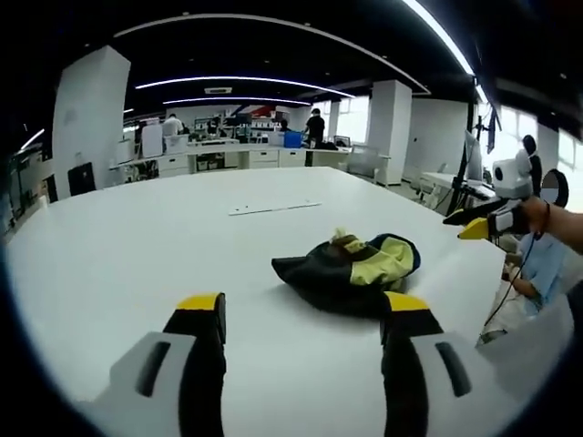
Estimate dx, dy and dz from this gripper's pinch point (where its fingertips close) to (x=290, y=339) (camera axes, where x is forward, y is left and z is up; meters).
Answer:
(0.078, 0.010, -0.104)

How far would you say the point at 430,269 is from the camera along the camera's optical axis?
32.8cm

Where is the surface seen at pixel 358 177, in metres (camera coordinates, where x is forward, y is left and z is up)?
(2.787, -0.881, 0.572)

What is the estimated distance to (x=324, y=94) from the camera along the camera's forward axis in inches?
233.47

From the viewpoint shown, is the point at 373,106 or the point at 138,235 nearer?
the point at 138,235

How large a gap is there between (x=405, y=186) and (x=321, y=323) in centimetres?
483.8

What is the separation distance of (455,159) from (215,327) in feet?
16.64

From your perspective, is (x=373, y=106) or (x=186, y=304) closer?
(x=186, y=304)

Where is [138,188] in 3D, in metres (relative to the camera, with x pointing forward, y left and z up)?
(0.701, 0.814, 0.134)

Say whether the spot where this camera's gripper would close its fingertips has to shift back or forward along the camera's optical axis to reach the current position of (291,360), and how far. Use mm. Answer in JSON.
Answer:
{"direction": "forward", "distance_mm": 50}

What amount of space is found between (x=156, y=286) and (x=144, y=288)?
25 mm

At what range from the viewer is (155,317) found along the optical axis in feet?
0.61

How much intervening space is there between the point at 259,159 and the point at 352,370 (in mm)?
2401

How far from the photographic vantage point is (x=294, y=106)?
6.41m

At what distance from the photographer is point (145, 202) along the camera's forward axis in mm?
547

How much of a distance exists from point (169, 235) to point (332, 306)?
39.0 centimetres

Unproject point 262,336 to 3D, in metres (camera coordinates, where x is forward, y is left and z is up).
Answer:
(0.202, 0.047, -0.151)

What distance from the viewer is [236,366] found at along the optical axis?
157 millimetres

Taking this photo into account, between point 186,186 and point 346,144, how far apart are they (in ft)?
14.04

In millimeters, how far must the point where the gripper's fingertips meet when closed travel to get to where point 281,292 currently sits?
168

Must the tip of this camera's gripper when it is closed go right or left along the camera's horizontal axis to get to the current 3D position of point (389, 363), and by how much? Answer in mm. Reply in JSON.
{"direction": "right", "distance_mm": 42}

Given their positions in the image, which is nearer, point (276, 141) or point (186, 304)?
point (186, 304)

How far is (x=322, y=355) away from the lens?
7.15 inches

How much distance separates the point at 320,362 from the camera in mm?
172

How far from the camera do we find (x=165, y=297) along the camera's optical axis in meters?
0.23

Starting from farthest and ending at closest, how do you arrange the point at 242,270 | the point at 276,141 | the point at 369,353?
the point at 276,141, the point at 242,270, the point at 369,353

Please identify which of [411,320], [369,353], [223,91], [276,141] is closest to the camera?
[411,320]
